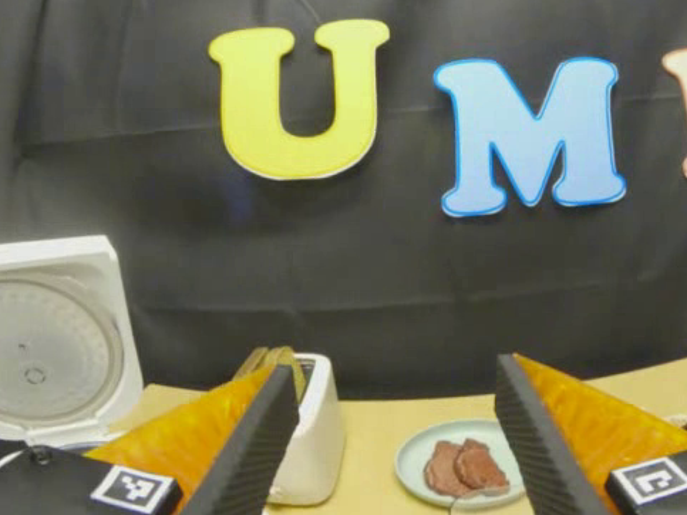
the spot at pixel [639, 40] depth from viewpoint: 65.1 cm.
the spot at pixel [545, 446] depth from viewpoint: 9.5 cm.
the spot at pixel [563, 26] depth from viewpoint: 68.3 cm.
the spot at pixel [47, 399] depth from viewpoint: 41.6 cm.
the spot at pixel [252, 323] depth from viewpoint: 92.6 cm.
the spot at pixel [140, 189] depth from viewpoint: 88.1 cm.
